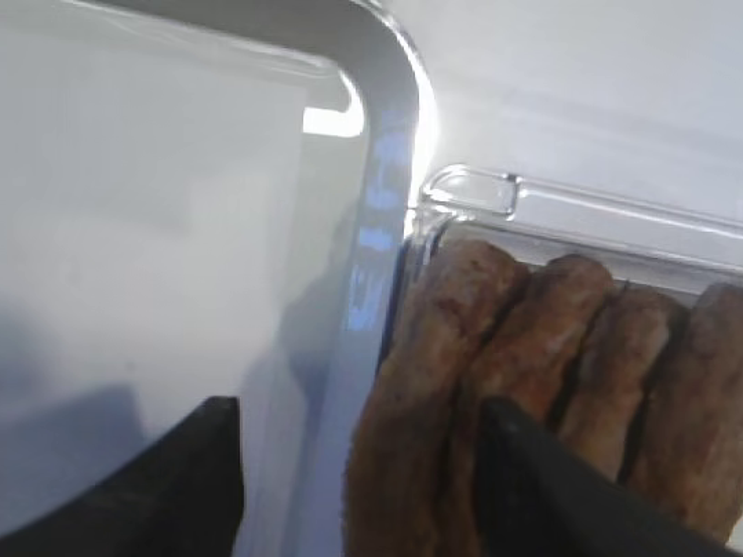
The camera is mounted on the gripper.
In this wrist-cam shot, is the tray at 710,251 on the left or the right side of the fingers?
=> Right
What's the z-distance of the tray at 710,251 from the camera?
=> 211 millimeters
